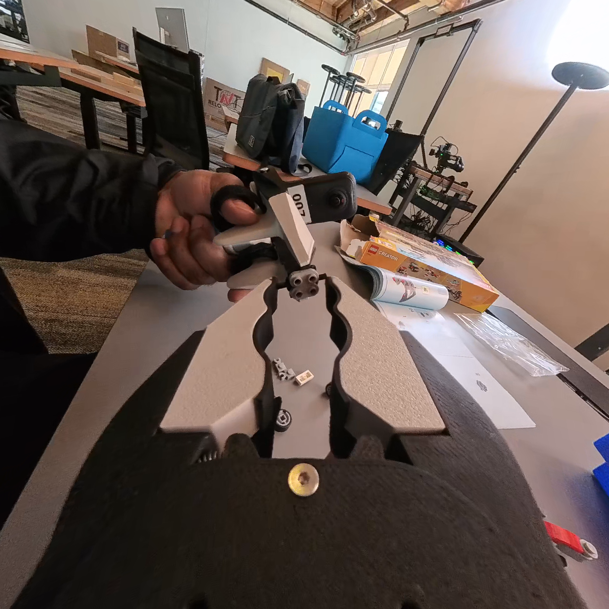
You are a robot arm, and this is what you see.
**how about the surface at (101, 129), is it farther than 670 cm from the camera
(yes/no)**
no

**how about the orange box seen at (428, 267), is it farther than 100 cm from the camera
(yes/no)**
no

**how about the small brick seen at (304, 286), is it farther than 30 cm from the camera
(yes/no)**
no

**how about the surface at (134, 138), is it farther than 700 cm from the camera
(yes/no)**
no

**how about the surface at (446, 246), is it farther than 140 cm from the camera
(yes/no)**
yes

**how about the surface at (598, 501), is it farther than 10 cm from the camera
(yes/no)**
yes

